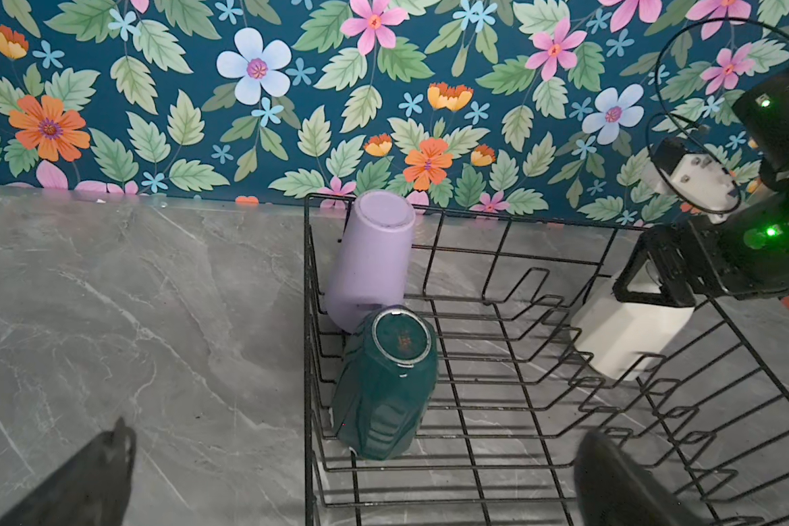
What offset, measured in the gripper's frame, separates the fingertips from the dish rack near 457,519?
94 mm to the right, 319 mm down, 171 mm forward
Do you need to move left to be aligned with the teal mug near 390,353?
no
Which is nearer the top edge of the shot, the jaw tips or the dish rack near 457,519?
the jaw tips
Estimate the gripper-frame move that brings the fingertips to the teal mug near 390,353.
31 mm to the right, 159 mm down, 191 mm forward
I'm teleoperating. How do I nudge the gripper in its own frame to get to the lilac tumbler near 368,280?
19 mm to the right, 176 mm down, 299 mm forward
